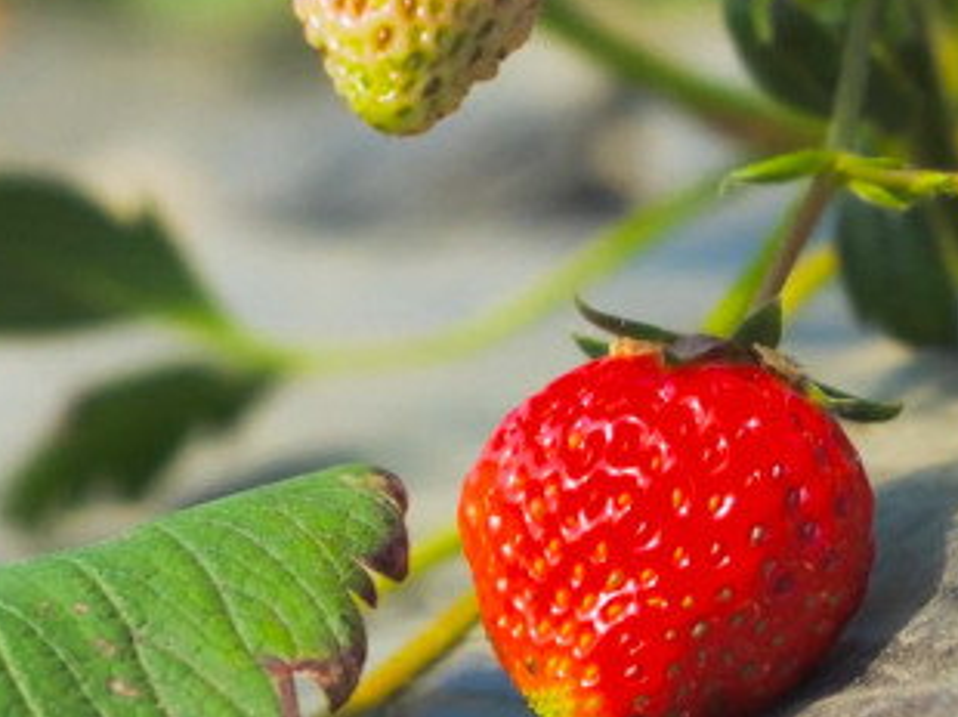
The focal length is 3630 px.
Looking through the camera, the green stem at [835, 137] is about 32.7 cm away.
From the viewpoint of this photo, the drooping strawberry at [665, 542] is 29.7 cm away.
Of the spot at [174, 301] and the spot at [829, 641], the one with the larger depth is the spot at [174, 301].
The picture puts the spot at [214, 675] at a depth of 29.7 cm.
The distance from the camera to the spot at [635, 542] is 29.8 cm.
